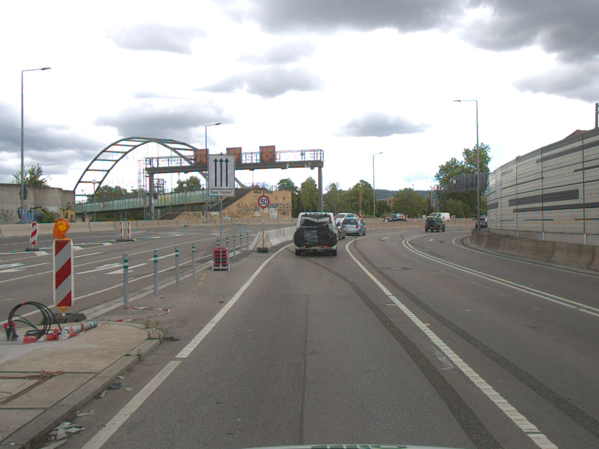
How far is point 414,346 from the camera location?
7.76 metres

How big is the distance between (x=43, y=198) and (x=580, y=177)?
44812 mm

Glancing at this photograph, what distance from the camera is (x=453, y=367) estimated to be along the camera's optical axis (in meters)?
6.57

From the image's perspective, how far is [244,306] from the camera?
11.3 meters

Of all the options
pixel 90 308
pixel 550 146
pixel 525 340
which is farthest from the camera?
pixel 550 146

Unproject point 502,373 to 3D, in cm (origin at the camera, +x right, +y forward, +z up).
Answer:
(217, 636, -151)

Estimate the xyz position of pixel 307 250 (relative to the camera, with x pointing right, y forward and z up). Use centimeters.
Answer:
(32, 2572, -108)

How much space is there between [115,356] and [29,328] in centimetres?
320

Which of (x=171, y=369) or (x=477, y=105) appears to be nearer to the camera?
(x=171, y=369)

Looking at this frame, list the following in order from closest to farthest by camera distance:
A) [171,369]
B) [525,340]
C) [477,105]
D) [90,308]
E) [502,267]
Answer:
[171,369]
[525,340]
[90,308]
[502,267]
[477,105]

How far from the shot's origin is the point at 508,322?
9.63 m

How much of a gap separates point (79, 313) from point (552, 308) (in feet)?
27.6

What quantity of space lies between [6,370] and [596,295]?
39.8ft

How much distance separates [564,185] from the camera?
26.7 m

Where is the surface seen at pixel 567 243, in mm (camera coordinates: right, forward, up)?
(12012, 26579, -791)

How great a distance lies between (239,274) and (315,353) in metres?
11.4

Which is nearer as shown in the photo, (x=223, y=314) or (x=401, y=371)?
(x=401, y=371)

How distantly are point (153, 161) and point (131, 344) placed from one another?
5593 cm

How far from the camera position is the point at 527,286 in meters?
15.2

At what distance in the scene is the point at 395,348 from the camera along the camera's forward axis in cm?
758

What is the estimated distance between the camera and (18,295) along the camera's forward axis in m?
13.6

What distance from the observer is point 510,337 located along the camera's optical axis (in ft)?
27.3

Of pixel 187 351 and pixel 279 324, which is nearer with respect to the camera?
pixel 187 351
